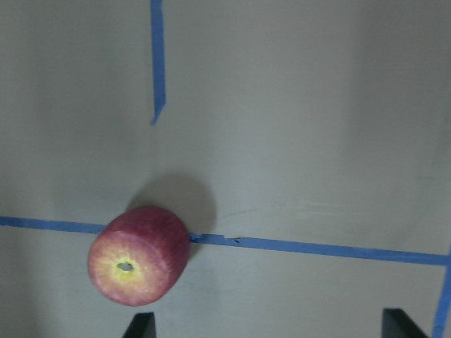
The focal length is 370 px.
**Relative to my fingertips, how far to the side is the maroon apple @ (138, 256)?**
Left by 0.087 m.

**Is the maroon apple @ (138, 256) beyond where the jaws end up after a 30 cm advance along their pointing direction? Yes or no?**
No.

